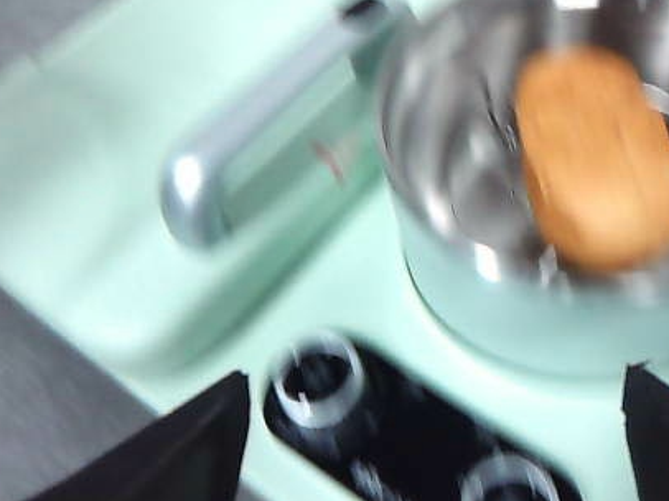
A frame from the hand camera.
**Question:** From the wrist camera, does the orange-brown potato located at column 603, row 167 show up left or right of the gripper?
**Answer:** Right.

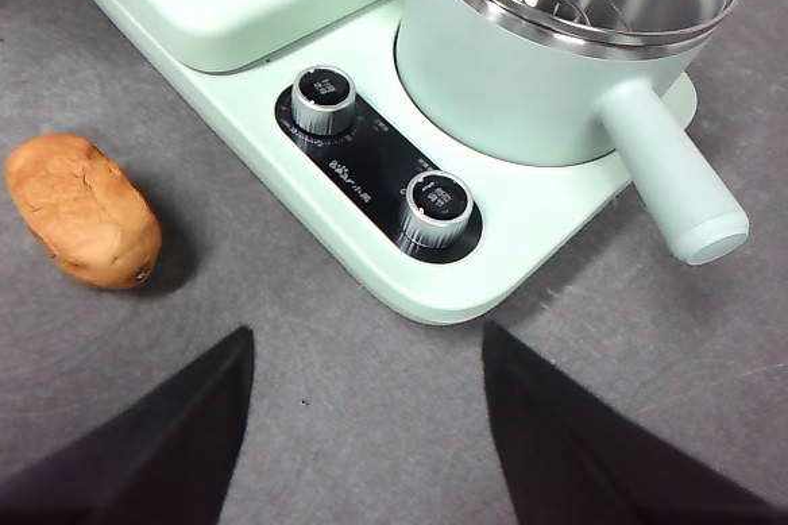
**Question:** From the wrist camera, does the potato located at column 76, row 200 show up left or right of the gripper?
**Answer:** Left.

